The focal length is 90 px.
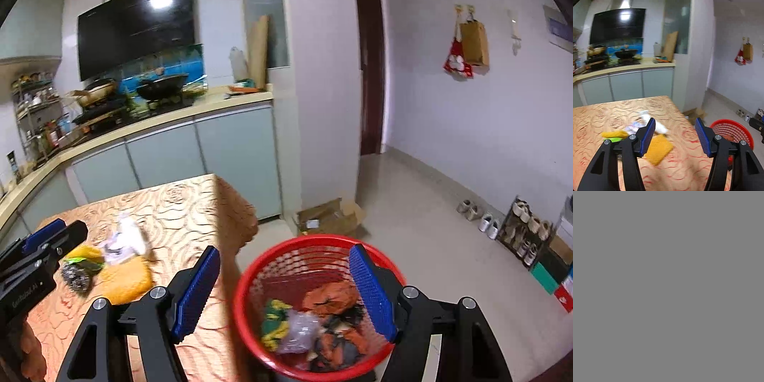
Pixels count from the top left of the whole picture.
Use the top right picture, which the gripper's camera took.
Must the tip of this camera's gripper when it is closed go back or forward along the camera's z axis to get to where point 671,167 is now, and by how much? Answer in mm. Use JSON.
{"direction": "forward", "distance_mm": 36}

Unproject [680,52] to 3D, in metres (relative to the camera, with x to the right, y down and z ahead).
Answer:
(0.128, -0.475, 0.908)

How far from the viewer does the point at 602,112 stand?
326mm

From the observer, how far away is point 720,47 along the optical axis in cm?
168.1

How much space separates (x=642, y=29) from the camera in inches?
41.29

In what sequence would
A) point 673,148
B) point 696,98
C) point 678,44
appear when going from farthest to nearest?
point 696,98 → point 678,44 → point 673,148

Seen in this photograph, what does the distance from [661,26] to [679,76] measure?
1.028 metres

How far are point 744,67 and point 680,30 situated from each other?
57.74 inches

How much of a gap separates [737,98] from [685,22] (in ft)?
5.924

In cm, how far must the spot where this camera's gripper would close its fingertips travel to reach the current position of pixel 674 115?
22.5

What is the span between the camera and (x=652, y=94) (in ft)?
3.565

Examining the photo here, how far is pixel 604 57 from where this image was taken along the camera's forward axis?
80.1cm

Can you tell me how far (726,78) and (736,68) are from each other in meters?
0.375

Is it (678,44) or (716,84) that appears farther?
(716,84)

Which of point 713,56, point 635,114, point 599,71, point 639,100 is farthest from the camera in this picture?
point 713,56

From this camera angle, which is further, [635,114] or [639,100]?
[639,100]

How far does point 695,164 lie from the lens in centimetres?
16.8

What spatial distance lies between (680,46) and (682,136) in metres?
0.929

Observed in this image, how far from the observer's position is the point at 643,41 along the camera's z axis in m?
1.224

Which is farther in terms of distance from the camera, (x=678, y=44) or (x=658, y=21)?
(x=658, y=21)

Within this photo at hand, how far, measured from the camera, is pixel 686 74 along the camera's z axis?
0.883m

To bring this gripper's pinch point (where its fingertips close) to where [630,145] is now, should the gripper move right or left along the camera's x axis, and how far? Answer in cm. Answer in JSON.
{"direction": "left", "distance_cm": 4.1}

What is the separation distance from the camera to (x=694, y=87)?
3.182ft

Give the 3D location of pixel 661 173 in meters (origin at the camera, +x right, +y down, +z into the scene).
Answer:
(-0.020, 0.176, 0.148)

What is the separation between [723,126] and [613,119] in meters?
0.458

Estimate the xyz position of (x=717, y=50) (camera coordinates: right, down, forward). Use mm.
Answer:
(1178, -1134, 1798)

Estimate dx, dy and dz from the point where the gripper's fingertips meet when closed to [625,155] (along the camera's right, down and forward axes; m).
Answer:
(-0.042, 0.007, -0.078)
